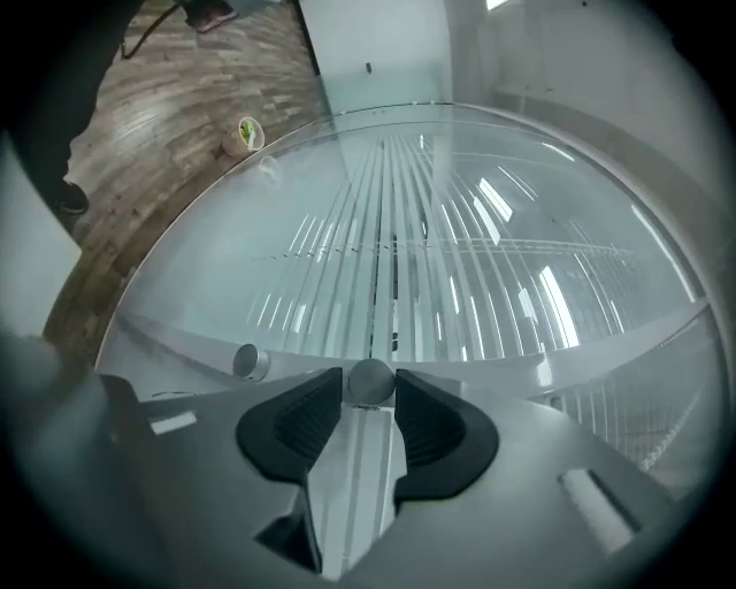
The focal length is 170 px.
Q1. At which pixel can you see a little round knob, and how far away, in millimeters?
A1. column 370, row 377, 97 mm

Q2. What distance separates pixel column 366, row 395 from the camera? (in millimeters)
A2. 96

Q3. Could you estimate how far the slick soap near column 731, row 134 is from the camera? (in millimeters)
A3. no slick soap in view

